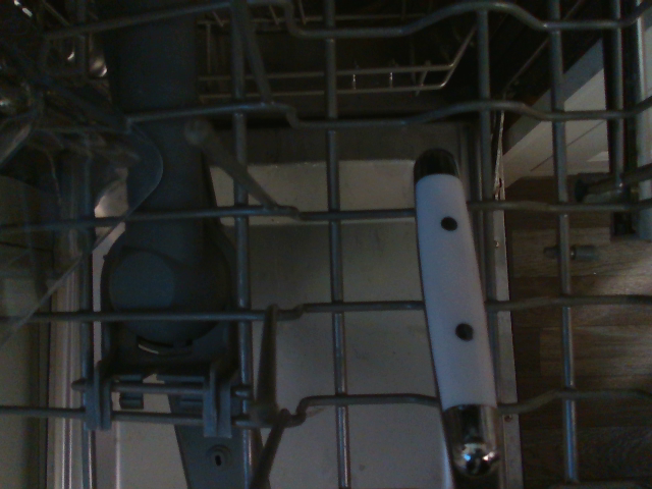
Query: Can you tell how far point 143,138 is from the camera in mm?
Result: 203mm, roughly.
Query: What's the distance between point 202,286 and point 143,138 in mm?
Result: Just about 52mm.
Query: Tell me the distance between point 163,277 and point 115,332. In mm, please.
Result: That's roughly 26mm.
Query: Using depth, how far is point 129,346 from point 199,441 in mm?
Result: They're about 43mm apart.
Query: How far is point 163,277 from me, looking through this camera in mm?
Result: 201mm.
